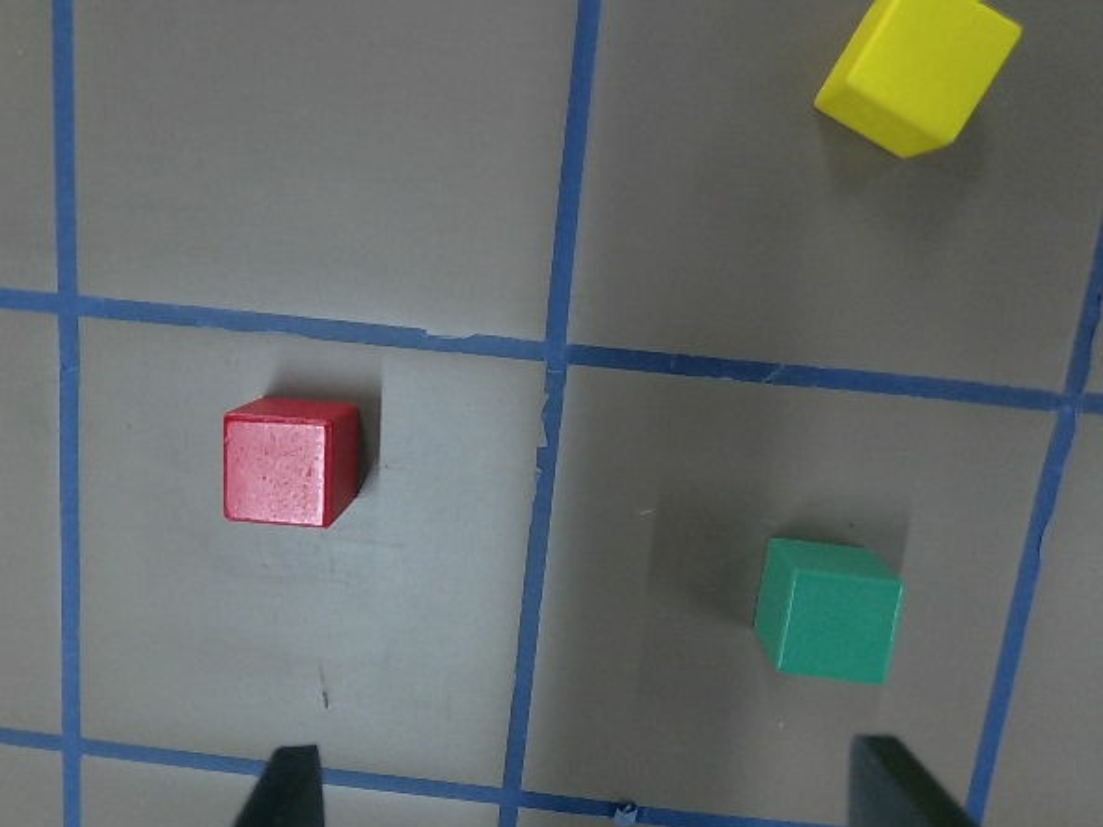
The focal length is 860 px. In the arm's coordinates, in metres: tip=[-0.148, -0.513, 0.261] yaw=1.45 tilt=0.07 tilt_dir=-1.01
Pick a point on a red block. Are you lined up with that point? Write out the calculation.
Red block: at (293, 447)
Where the gripper would land: (568, 483)
Error right in the picture ≈ -0.118 m
Error up in the picture ≈ 0.028 m
Picture right, in the arm's axes = (cos(yaw), sin(yaw)) = (cos(1.45), sin(1.45)) = (0.121, 0.993)
Picture up, in the arm's axes = (-sin(yaw), cos(yaw)) = (-0.993, 0.121)
Move = error right × picture right + error up × picture up = -0.118 × (0.121, 0.993) + 0.028 × (-0.993, 0.121) = (-0.042, -0.114) m
Target = tip + move = (-0.148, -0.513) + (-0.042, -0.114) = (-0.190, -0.627) m
Distance to move = √((-0.042)² + (-0.114)²) = 0.121 m
Lined up (within 0.02 m)? 0.121 ≥ 0.02, so no
